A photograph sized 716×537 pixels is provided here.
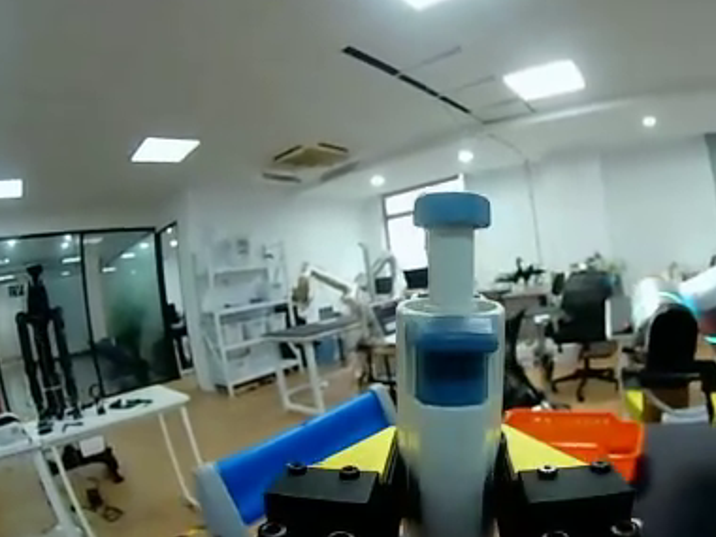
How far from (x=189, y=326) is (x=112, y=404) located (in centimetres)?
344.1

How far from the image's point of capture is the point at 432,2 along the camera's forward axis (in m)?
1.794

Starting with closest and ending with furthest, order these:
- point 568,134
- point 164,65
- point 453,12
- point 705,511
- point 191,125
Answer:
point 705,511
point 453,12
point 164,65
point 191,125
point 568,134

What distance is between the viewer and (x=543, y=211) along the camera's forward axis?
5.079 m

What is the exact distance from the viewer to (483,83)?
2965 mm

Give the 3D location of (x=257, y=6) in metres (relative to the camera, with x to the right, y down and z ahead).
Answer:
(-0.625, -1.395, 1.791)

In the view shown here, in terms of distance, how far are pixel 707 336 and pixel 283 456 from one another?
652 millimetres

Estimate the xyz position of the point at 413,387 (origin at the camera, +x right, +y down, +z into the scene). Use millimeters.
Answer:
(11, 24, 77)

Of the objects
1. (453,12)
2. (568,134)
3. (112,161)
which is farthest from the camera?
(568,134)

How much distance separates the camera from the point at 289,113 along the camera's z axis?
328.6 centimetres

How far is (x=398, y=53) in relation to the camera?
2469mm

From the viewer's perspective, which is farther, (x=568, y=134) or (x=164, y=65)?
(x=568, y=134)

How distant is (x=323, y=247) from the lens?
6165mm

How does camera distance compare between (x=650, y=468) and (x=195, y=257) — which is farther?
(x=195, y=257)

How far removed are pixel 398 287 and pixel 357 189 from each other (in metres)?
2.912

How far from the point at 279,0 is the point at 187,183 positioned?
135.95 inches

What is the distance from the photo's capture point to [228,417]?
3.611 m

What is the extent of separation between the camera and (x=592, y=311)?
294.7cm

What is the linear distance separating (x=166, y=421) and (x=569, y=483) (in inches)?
170.66

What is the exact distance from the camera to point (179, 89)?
2506 mm

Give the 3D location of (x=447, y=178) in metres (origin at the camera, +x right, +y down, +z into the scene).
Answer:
(1.341, -1.398, 5.936)

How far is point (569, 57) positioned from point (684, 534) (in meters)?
3.094
